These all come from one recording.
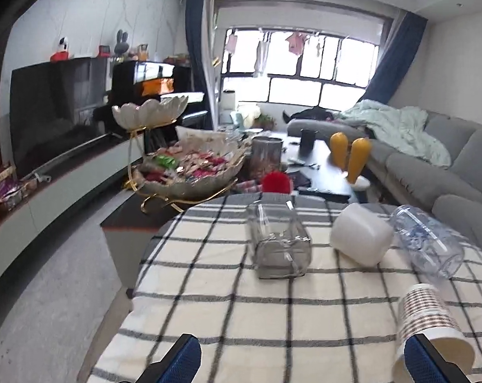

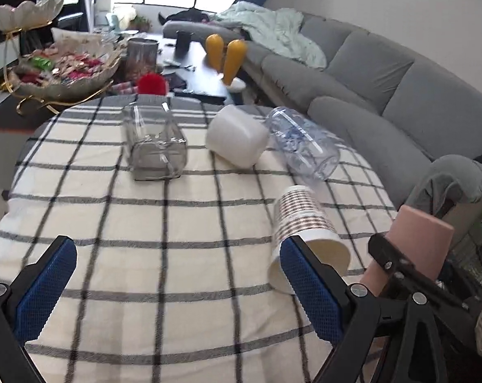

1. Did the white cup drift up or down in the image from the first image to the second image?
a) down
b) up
b
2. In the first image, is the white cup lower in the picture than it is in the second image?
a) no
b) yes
b
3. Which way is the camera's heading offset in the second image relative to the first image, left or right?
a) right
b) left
a
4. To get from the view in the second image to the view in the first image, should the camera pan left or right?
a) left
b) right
a
